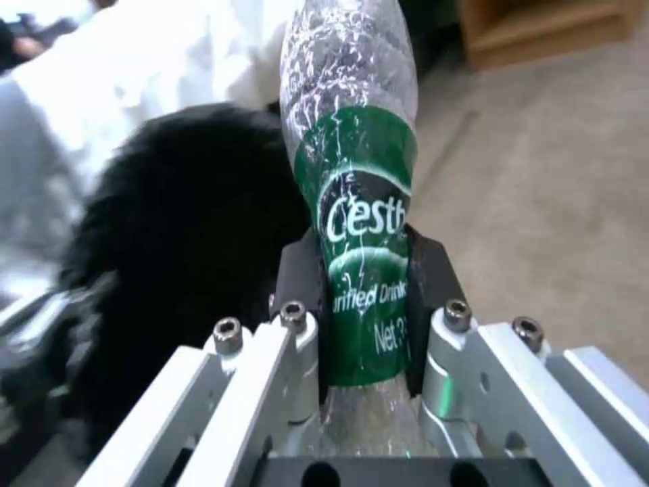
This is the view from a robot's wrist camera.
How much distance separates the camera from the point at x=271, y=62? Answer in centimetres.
Approximately 63.7 centimetres

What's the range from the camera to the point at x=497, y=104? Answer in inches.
Approximately 35.7 inches

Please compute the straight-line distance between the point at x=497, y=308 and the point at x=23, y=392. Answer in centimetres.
Approximately 57.2 centimetres

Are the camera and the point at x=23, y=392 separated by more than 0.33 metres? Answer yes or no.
No

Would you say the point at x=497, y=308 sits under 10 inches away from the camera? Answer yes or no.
No

